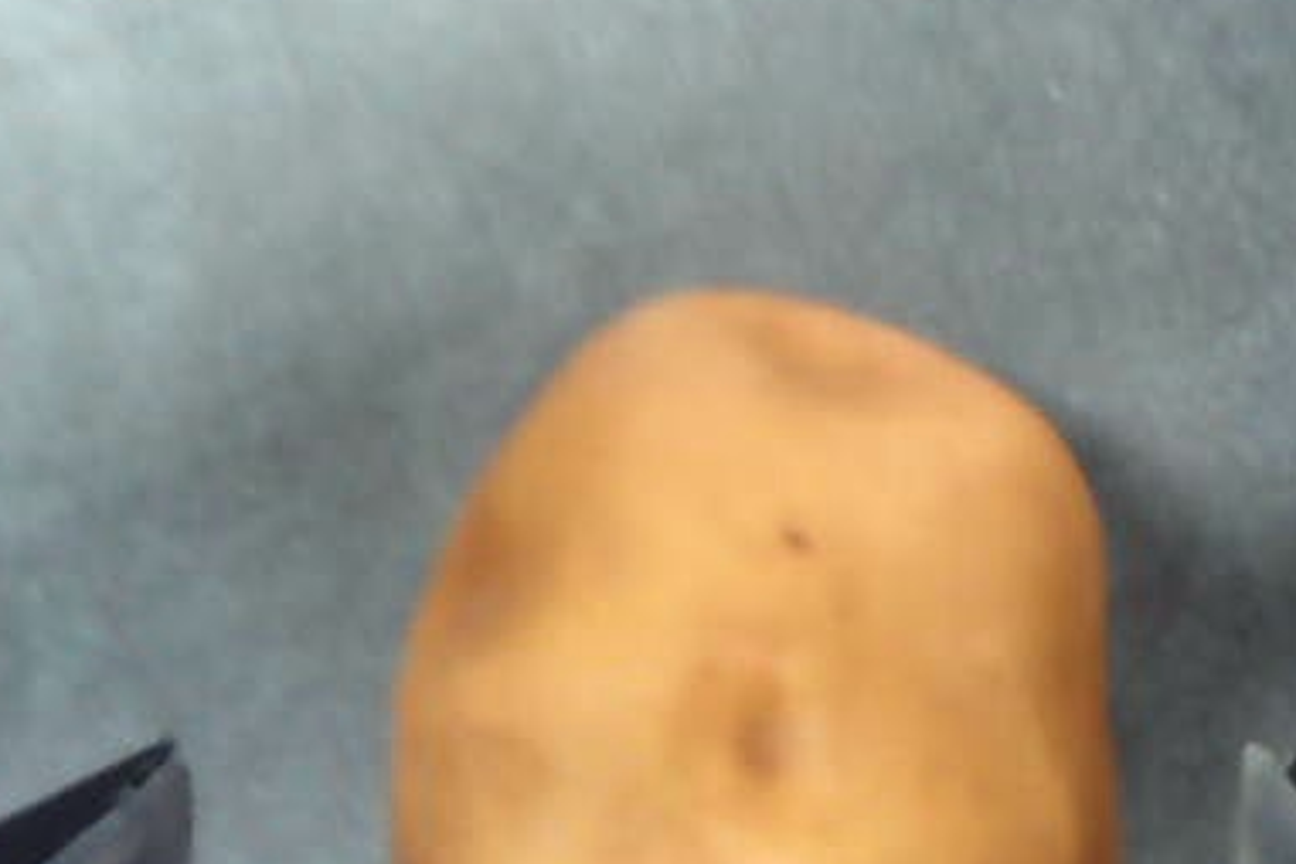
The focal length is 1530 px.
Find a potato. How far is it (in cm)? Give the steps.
Position in the image: (760, 801)
Endpoints: (396, 801), (1114, 801)
Span in the image = 1114 - 396 = 718 px
Physical span ≈ 5.5 cm
Distance = focal length · physical span / span in the image = 1530 · 5.5 / 718 = 11.7 cm
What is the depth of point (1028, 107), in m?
0.172
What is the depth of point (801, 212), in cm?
17.3
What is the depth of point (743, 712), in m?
0.108
